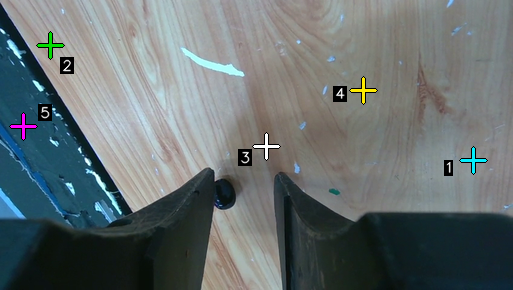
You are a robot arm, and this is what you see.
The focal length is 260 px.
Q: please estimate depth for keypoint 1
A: Somewhere near 11.8 centimeters.
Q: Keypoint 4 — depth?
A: Keypoint 4 sits about 11.6 centimeters away.
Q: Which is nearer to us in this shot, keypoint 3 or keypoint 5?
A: Keypoint 3 is closer.
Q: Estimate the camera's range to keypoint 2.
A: Looks like 14.8 centimeters.
